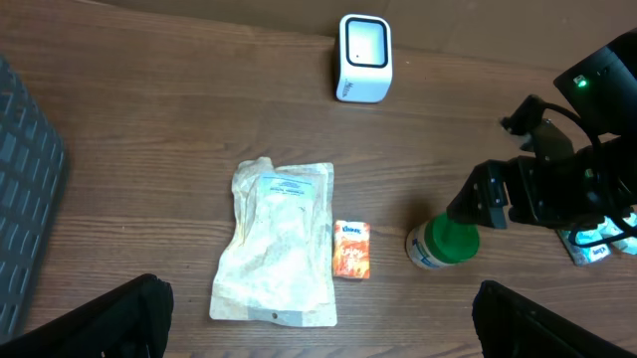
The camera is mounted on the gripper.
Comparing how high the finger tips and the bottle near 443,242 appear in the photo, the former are lower.
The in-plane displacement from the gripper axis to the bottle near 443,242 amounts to 15.6cm right and 17.7cm down.
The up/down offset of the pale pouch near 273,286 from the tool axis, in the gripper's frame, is 22.5cm down.
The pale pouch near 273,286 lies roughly 32.9cm from the fingertips.
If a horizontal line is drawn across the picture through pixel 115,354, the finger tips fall above it.
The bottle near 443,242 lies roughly 35.1cm from the fingertips.
